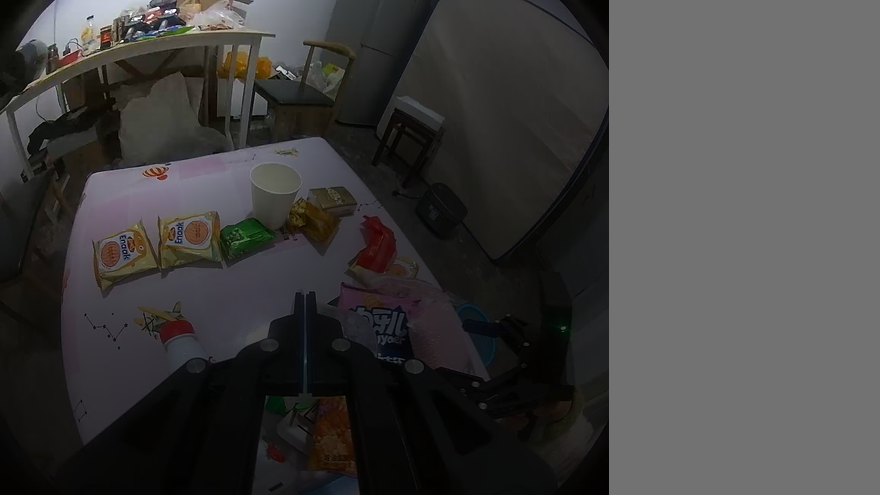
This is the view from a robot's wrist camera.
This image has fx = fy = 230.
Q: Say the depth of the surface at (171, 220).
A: Judging by eye, the surface at (171, 220) is 30.2 cm from the camera.
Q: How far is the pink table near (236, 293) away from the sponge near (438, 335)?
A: As the crow flies, the pink table near (236, 293) to the sponge near (438, 335) is 23.8 cm.
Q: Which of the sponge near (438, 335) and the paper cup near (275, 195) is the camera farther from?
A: Seen from the camera, of the sponge near (438, 335) and the paper cup near (275, 195) the further one is the paper cup.
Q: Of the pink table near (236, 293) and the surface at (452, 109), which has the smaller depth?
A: Between the pink table near (236, 293) and the surface at (452, 109), the one more in the foreground is the pink table near (236, 293).
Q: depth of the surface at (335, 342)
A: The estimated depth of the surface at (335, 342) from the camera is 8.0 cm.
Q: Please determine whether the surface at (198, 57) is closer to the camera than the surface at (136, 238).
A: No.
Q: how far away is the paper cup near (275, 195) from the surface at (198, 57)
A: Taking depth into account, the surface at (198, 57) and the paper cup near (275, 195) are 159.5 cm apart.
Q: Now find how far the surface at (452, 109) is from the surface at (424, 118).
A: A string stretched from the surface at (424, 118) to the surface at (452, 109) would measure 35.2 cm.
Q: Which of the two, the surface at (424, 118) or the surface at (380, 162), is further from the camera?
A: Of the surface at (424, 118) and the surface at (380, 162), the more remote from the camera is the surface at (380, 162).
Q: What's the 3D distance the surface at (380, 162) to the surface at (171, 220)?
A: The distance separating the surface at (380, 162) and the surface at (171, 220) is roughly 154.3 cm.
